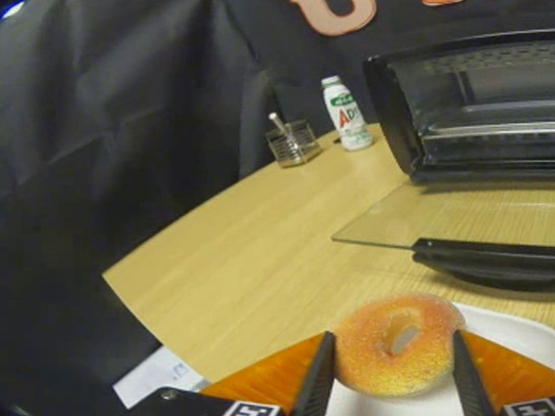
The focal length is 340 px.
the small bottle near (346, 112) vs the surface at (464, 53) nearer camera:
surface at (464, 53)
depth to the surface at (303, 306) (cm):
27
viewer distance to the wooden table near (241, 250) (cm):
43
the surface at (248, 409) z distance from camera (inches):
3
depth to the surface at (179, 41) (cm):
97
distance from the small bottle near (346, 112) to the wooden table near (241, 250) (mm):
357
